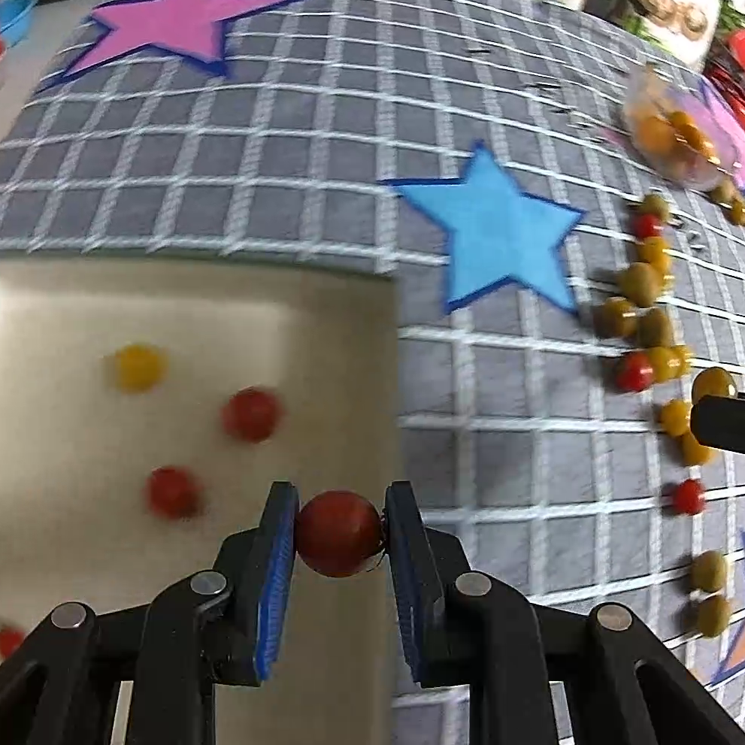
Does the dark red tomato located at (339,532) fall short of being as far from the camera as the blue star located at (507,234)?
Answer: Yes
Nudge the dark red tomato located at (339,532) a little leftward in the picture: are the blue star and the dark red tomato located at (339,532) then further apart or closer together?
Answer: Further apart
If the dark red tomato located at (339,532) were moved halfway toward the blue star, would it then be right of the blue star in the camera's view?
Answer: No
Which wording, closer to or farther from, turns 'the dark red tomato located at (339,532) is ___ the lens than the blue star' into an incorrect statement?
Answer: Farther from
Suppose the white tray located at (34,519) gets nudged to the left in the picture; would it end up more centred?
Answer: No
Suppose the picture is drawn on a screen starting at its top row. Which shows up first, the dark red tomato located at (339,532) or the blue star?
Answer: The blue star
